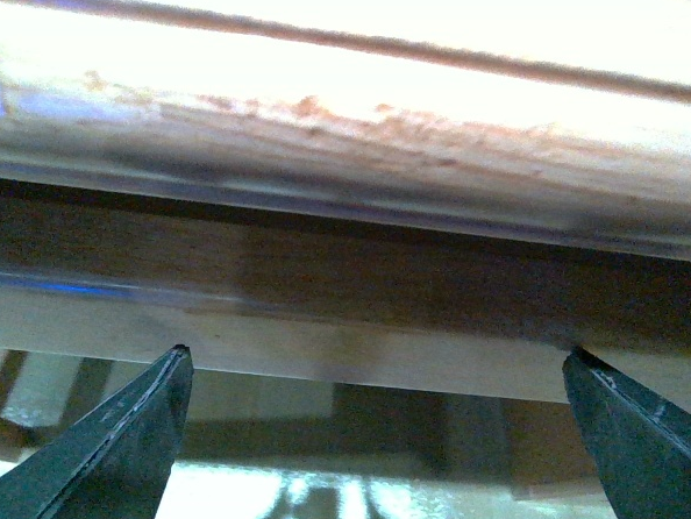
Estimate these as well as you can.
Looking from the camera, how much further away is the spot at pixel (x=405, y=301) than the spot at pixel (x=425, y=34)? 4.6 cm
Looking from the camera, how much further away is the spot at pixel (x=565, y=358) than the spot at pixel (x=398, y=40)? 5.3 cm
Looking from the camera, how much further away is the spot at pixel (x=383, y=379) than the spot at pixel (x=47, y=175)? 5.0 cm
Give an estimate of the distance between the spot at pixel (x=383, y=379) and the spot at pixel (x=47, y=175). 8.5 cm
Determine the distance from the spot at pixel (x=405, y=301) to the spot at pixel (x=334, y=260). 1.7 cm
